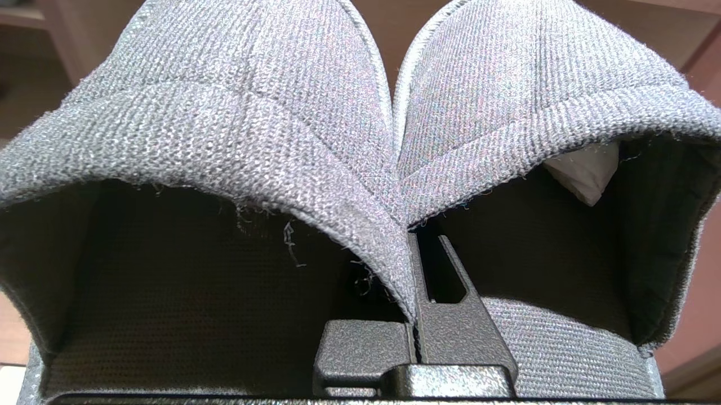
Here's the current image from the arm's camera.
Estimate how far from the lens the spot at pixel [93, 58] is. [cm]
73cm
